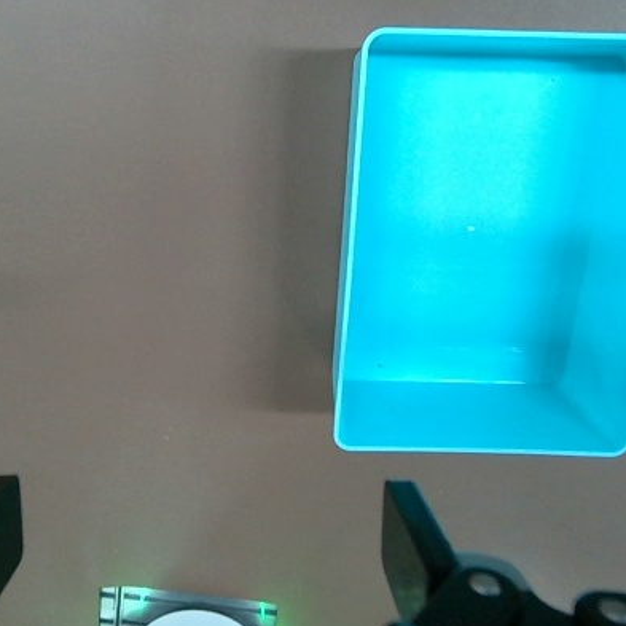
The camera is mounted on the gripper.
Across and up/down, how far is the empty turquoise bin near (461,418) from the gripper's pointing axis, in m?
It's 0.196 m right and 0.111 m down in the gripper's frame.
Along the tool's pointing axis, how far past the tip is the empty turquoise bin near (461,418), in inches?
13.9 in or so.
